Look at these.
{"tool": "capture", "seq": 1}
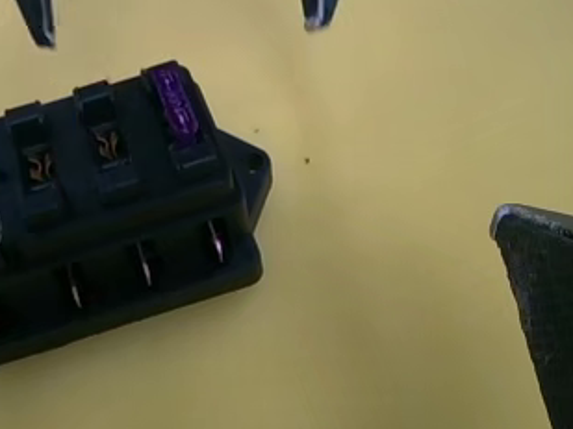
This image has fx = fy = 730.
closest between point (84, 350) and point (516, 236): point (516, 236)
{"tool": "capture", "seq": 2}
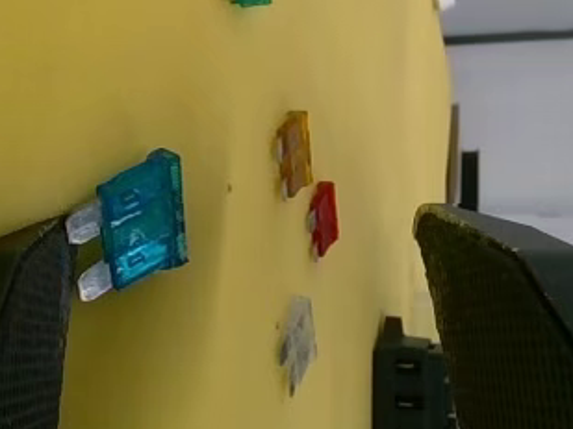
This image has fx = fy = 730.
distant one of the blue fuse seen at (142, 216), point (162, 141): point (162, 141)
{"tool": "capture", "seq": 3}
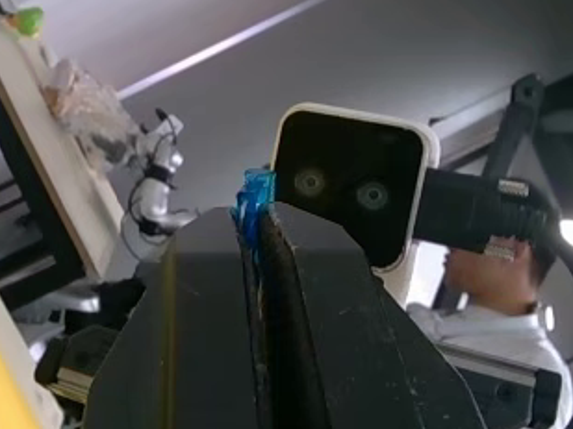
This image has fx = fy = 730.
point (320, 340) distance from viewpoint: 6.8 cm
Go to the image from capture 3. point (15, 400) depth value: 54.5 cm
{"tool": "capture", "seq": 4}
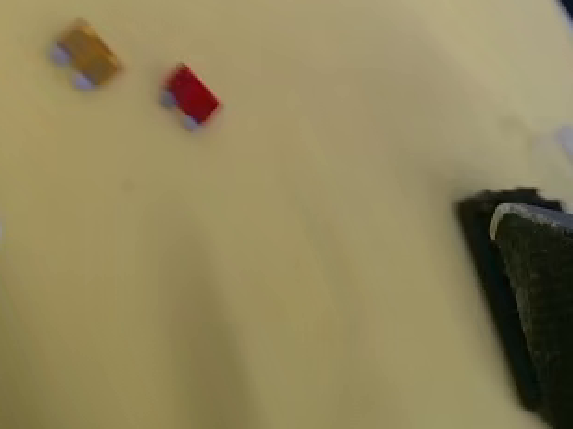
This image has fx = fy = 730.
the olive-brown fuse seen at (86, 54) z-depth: 19.7 cm
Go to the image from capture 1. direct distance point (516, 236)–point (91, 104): 7.8 cm
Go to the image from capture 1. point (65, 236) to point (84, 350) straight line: 3.0 cm
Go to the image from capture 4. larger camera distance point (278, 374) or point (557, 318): point (278, 374)
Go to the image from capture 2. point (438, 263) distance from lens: 9.8 cm
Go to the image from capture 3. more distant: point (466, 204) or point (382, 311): point (466, 204)
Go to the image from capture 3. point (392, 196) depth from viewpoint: 20.8 cm
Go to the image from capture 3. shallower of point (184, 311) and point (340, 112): point (184, 311)
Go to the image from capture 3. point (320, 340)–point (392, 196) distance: 14.3 cm
